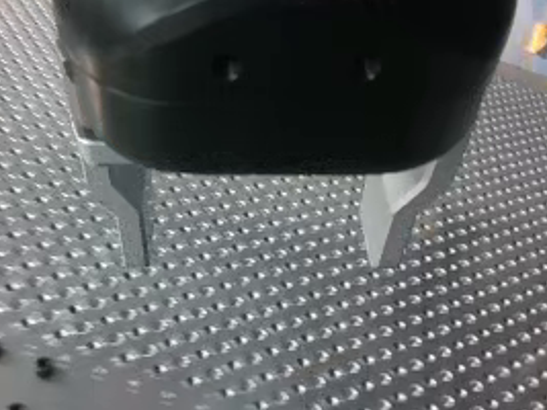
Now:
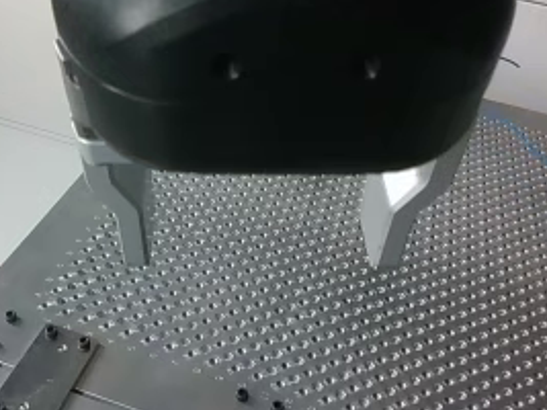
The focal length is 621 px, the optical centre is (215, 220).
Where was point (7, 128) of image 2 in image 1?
out of view
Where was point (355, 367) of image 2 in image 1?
[177, 315]
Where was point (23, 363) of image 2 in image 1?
out of view
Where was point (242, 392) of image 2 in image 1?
out of view
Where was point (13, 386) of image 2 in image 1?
out of view
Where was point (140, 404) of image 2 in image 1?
out of view
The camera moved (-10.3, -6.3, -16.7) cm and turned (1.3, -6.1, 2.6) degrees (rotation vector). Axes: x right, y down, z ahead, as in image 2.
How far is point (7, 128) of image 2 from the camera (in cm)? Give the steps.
Match in image 1: out of view, so can't triangulate
Depth ≈ 195.8 cm
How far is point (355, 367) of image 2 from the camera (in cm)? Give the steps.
Match in image 1: (177, 315)
Lens distortion: small
Corrected for the turn = (177, 315) rotated by (-1.3, 6.1, -2.6) degrees = (248, 330)
Parallax in x = 248 - 355 = -107 px
Pixels from centre = 248 - 215 = 33 px
Depth = (focal length * move right - pixels from centre * move ahead) / parallax = (621 * (-10.3) - 33 * (-16.7)) / (-107) = (-6396.3 - (-551.1)) / (-107) = -5845.2 / (-107) = 54.6 cm
